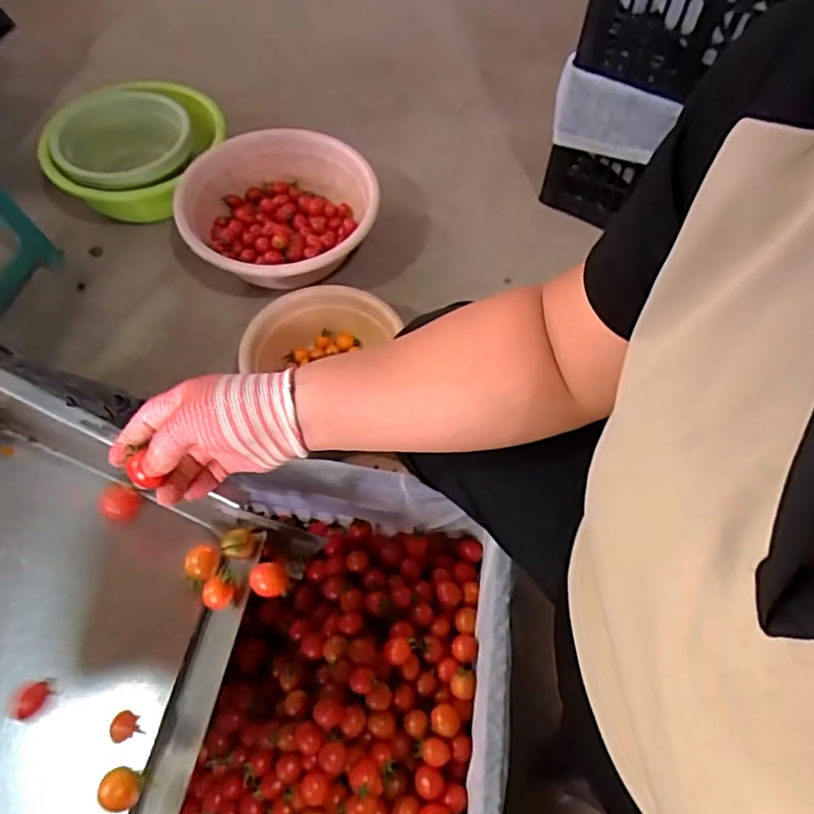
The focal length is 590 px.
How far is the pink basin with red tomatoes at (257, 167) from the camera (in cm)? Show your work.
Edge pixels: (173, 205), (380, 205)
True span ~ 39.3 cm
Span in pixels = 380 - 173 = 207 px
Depth = focal length * true span / span in pixels = 590 * 39.3 / 207 = 112.0 cm
